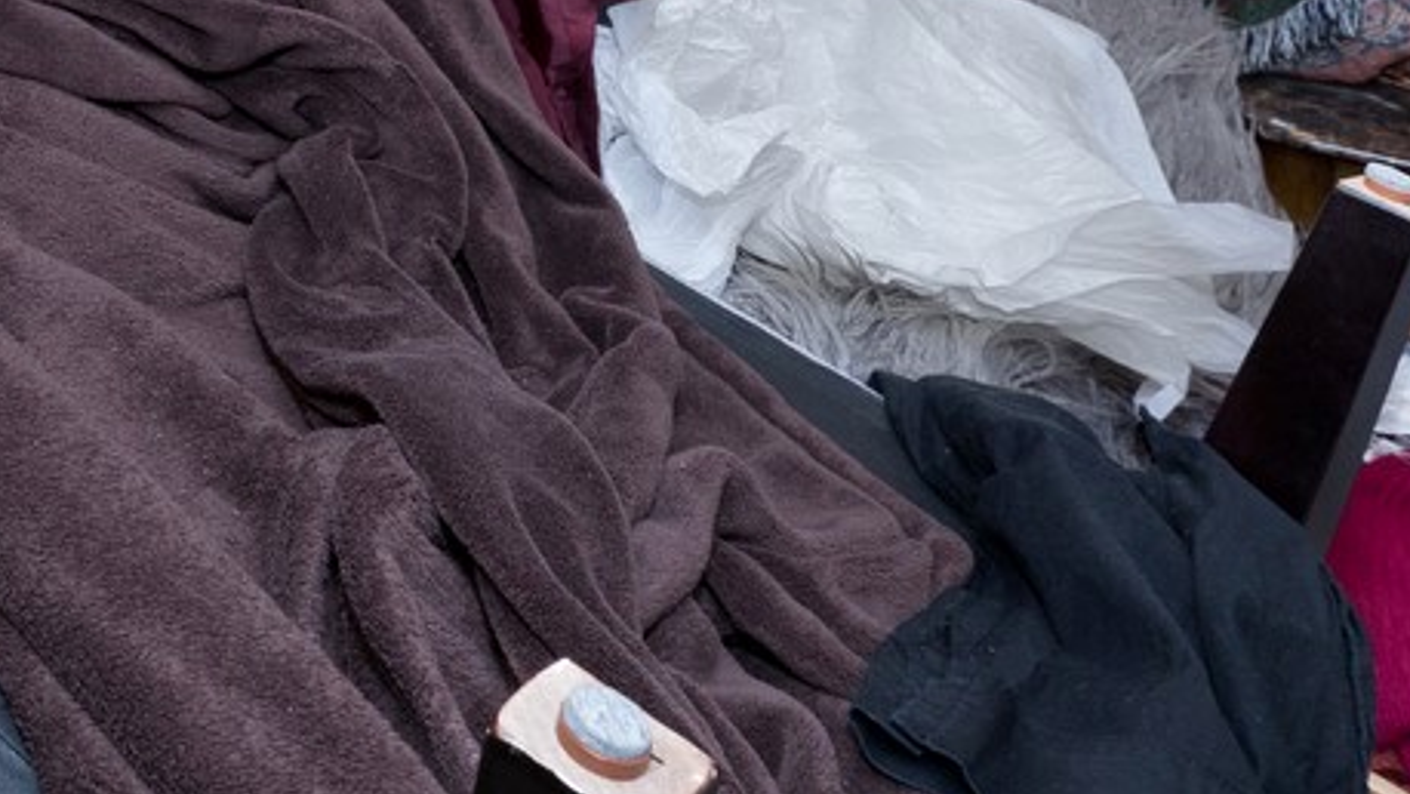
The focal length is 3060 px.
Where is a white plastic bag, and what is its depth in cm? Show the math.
Pixel: (909, 146)
Endpoints: (608, 23), (1279, 269)
Span in pixels = √((1279 - 608)² + (269 - 23)²) = 715 px
Real span ≈ 48.4 cm
Depth = focal length × real span / span in pixels = 3060 × 48.4 / 715 = 207.1 cm
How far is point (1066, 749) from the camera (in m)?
1.461
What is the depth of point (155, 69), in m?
1.647
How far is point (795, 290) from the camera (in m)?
2.029
